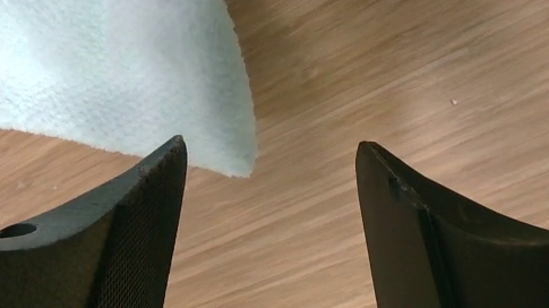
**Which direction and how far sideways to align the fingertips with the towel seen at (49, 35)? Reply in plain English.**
The lateral shift required before the jaws line up with the towel seen at (49, 35) is 0.101 metres left.

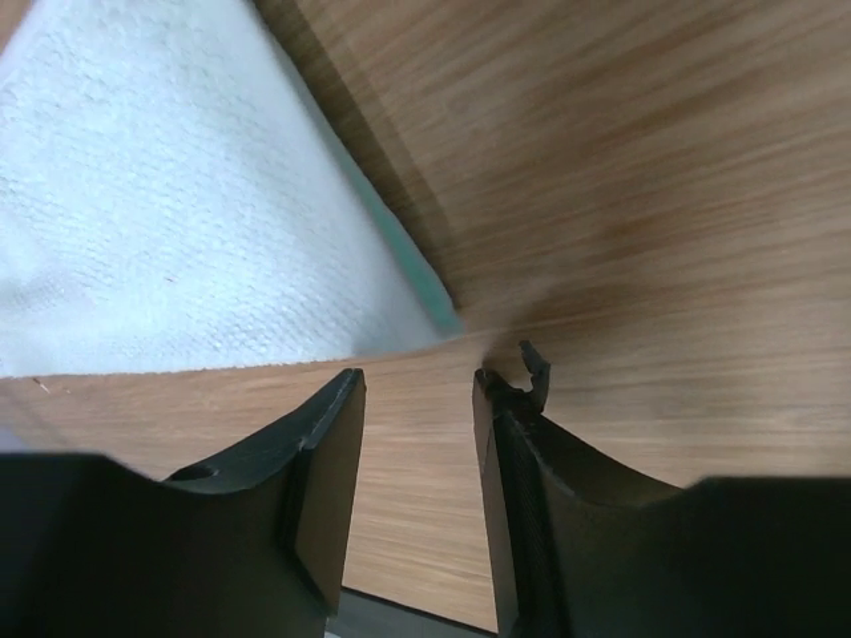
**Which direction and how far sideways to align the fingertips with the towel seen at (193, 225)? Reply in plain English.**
The lateral shift required before the jaws line up with the towel seen at (193, 225) is 0.070 metres left.

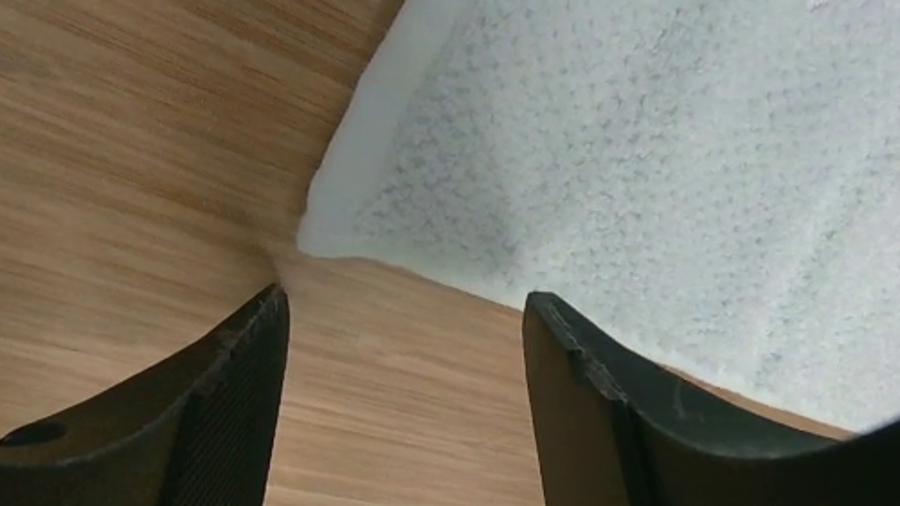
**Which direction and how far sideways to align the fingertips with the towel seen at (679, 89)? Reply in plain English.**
The lateral shift required before the jaws line up with the towel seen at (679, 89) is 0.058 metres right.

